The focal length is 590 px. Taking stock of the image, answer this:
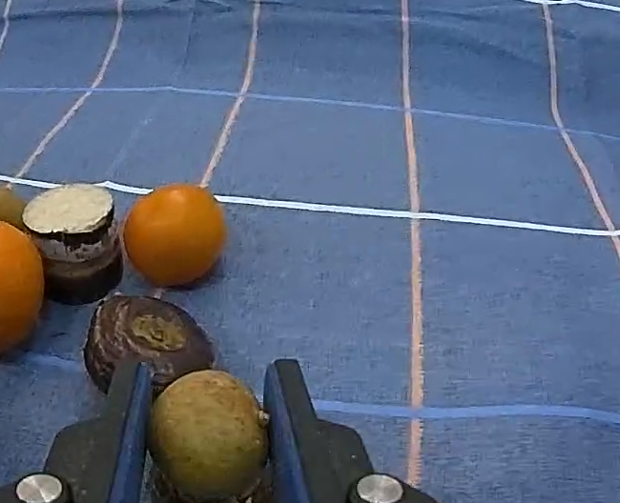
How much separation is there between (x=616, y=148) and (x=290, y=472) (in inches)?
10.92

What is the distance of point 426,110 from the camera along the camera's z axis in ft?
0.995

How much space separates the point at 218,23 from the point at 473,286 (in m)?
0.223

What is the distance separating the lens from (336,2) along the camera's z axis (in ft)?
1.065

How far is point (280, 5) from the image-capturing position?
1.077 feet

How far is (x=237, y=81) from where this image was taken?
1.032ft

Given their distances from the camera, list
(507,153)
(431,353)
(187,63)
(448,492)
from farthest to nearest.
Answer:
(187,63), (507,153), (431,353), (448,492)

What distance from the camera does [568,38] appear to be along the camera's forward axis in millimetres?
309

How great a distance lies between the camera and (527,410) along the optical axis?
0.542ft

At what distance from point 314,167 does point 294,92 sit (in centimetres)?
7.0

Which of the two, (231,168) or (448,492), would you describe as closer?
(448,492)

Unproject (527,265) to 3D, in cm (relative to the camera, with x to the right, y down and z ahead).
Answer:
(8.4, 0.6, 21.4)

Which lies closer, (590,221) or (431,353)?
(431,353)

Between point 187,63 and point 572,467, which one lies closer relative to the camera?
point 572,467

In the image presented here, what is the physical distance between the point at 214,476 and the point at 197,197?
0.115 metres

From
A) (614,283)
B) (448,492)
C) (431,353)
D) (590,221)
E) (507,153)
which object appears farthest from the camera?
(507,153)

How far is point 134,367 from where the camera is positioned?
11.0cm

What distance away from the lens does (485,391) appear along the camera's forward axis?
17.1 cm

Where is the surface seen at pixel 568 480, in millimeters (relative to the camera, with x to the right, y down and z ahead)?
(76, 65, 147)

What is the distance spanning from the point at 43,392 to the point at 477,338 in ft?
0.456

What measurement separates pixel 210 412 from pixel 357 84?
246 millimetres

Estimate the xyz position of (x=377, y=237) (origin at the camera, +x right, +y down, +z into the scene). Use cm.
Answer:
(2.6, -0.5, 22.4)

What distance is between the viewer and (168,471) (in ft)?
0.339
